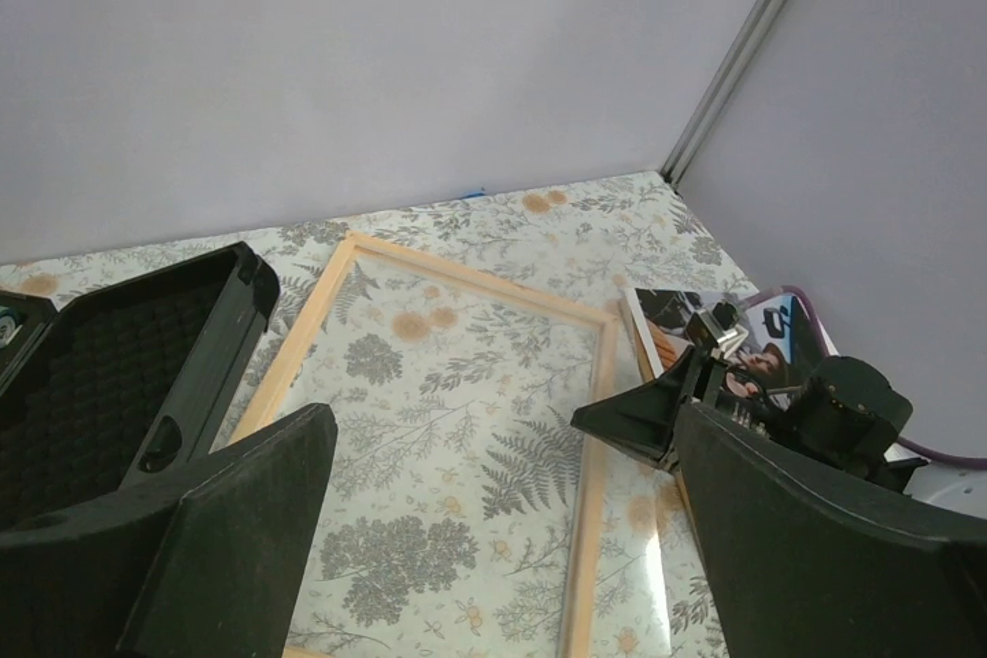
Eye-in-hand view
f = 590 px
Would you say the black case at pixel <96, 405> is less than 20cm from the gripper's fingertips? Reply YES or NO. NO
